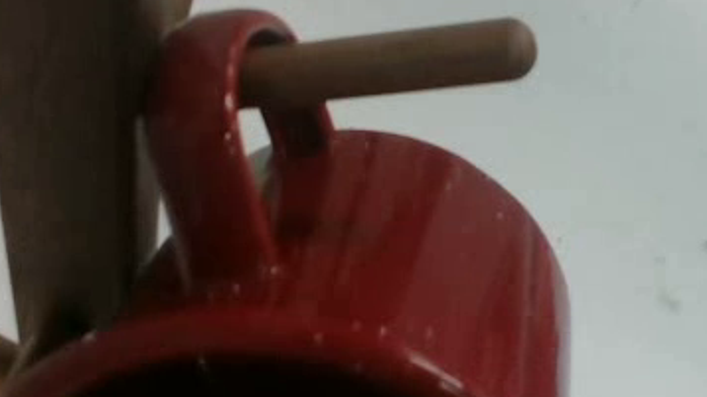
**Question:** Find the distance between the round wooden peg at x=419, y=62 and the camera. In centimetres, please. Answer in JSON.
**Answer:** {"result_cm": 17.5}

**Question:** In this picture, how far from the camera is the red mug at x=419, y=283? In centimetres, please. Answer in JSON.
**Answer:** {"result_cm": 18.6}

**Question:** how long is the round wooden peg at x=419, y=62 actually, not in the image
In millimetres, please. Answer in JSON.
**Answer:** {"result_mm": 46}

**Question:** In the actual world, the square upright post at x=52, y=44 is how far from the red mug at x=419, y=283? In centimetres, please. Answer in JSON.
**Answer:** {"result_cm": 6.4}

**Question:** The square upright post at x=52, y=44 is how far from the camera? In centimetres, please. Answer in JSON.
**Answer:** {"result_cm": 16.7}

